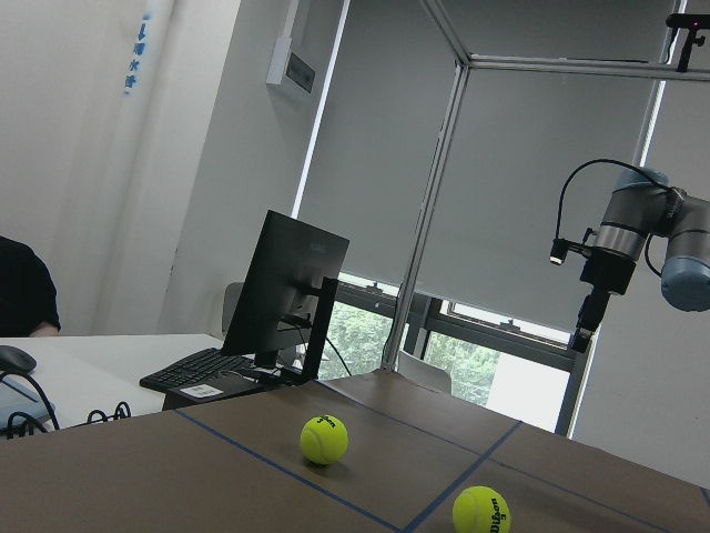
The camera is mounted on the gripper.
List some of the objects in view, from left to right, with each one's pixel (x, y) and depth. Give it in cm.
black computer mouse: [16, 359]; 104.1 cm
black keyboard: [205, 364]; 137.3 cm
black computer monitor: [286, 299]; 123.8 cm
yellow tennis ball: [324, 439]; 71.2 cm
gray chair: [421, 375]; 220.9 cm
yellow tennis ball: [476, 509]; 60.2 cm

